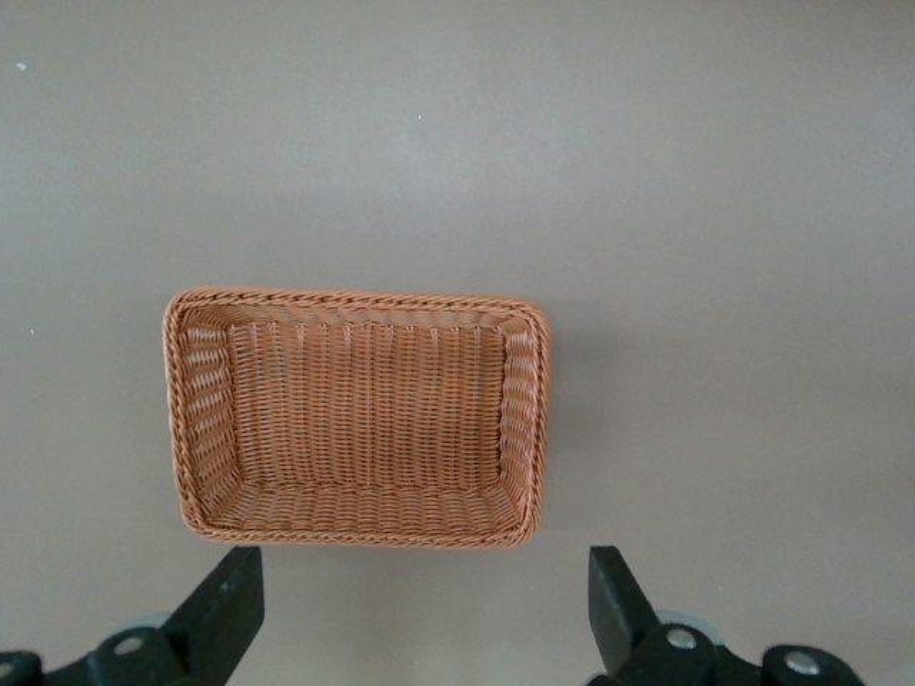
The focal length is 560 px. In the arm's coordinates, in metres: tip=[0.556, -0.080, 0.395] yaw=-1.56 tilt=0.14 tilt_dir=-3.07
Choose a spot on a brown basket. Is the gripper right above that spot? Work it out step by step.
Brown basket: at (340, 418)
Where the gripper would land: (446, 324)
Offset right in the picture ≈ -0.110 m
Offset up in the picture ≈ -0.096 m
Picture right, in the arm's axes = (cos(yaw), sin(yaw)) = (cos(-1.56), sin(-1.56)) = (0.011, -1.000)
Picture up, in the arm's axes = (-sin(yaw), cos(yaw)) = (1.000, 0.011)
Move = offset right * picture right + offset up * picture up = -0.110 * (0.011, -1.000) + (-0.096) * (1.000, 0.011) = (-0.097, 0.109) m
Goal = tip + move = (0.556, -0.080) + (-0.097, 0.109) = (0.459, 0.029) m
Distance to move = sqrt((-0.097)^2 + 0.109^2) = 0.146 m
Lined up (within 0.02 m)? 0.146 >= 0.02, so no
